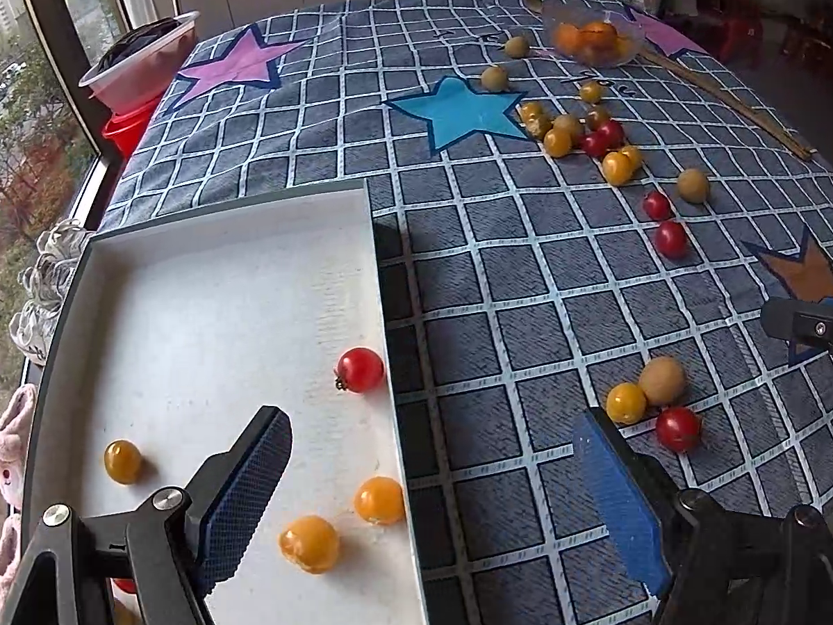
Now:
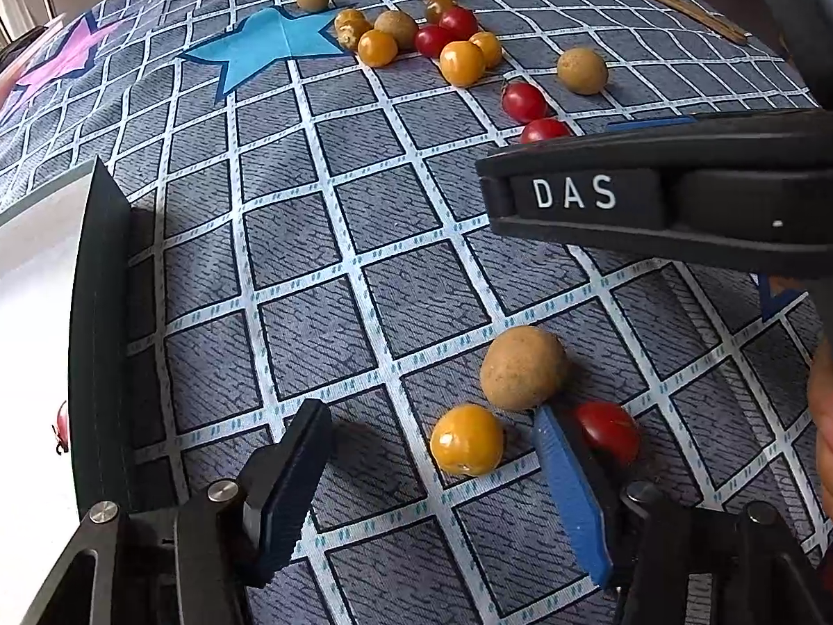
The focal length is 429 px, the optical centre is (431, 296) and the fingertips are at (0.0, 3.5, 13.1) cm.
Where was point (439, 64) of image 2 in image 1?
[600, 165]
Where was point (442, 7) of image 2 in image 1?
[599, 116]
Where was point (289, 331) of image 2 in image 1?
[518, 330]
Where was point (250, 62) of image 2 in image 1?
[451, 126]
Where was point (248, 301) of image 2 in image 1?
[488, 307]
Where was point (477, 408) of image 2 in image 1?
[634, 384]
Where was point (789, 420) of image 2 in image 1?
[799, 427]
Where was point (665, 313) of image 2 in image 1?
[730, 352]
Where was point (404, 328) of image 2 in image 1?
[588, 338]
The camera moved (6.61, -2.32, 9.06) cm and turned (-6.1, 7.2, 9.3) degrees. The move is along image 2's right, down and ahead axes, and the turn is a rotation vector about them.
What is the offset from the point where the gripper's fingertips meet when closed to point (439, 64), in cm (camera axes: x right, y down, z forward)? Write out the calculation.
In image 1: (600, 165)
Lens distortion: too large to triangulate
Estimated depth: about 19.7 cm
Right of the camera: about 0.4 cm
Down from the camera: about -11.9 cm
Offset = (right, down, depth) - fingertips = (0.4, -11.9, 19.7) - (0.0, 3.5, 13.1) = (0.4, -15.4, 6.6) cm
Would closing now pinch that exact spot? no
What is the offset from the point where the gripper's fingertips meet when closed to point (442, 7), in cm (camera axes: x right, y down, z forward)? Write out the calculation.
In image 1: (599, 116)
Lens distortion: too large to triangulate
Estimated depth: about 22.2 cm
Right of the camera: about 0.7 cm
Down from the camera: about -17.8 cm
Offset = (right, down, depth) - fingertips = (0.7, -17.8, 22.2) - (0.0, 3.5, 13.1) = (0.7, -21.3, 9.1) cm
Would closing now pinch that exact spot? no
